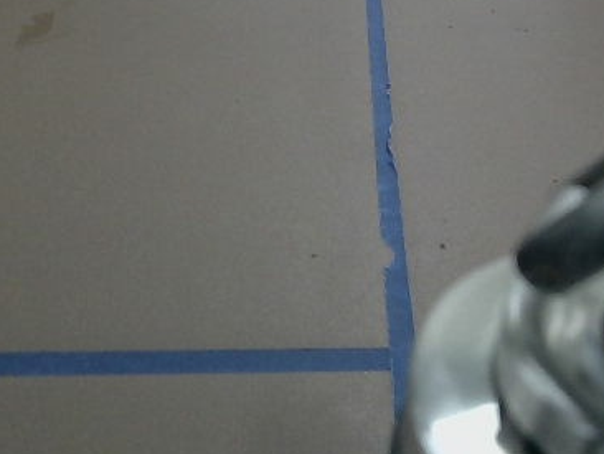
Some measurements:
The depth at the point at (261, 309) is 300 mm.
Relative to the camera, the point at (83, 7) sits at a depth of 467 mm.
Of the point at (591, 116) and the point at (192, 352), the more distant from the viewpoint is the point at (591, 116).
Weighing the point at (555, 154) against the point at (523, 296) for camera distance, the nearer is the point at (523, 296).
